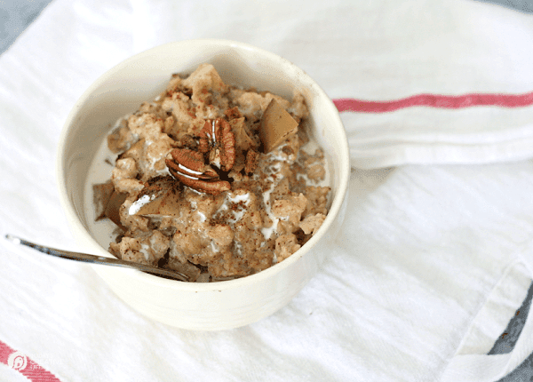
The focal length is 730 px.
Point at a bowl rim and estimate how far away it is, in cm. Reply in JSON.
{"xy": [221, 283], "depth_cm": 29.5}
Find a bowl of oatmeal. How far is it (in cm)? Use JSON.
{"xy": [206, 179], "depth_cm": 31.8}
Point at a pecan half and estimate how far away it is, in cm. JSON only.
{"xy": [194, 171], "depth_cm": 31.8}
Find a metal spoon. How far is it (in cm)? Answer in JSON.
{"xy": [98, 259], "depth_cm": 28.7}
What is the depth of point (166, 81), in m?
0.36
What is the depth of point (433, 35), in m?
0.44
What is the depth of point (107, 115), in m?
0.35
